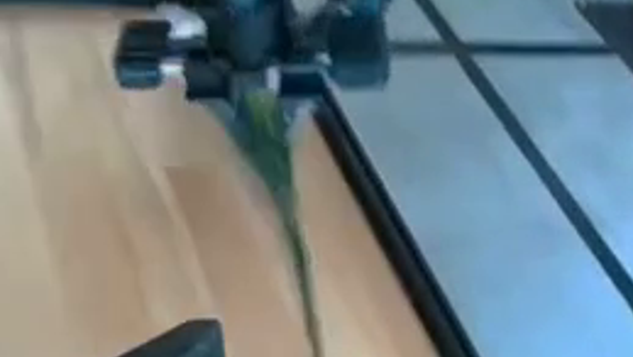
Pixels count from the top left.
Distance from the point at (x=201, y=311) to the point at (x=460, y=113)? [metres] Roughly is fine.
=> 1.8 m
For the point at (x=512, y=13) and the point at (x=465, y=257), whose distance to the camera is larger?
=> the point at (x=512, y=13)
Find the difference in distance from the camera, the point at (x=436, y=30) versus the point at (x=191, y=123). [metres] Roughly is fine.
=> 1.9 m
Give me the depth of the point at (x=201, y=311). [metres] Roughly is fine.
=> 0.5 m
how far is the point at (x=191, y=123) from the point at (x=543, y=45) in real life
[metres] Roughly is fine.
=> 2.2 m
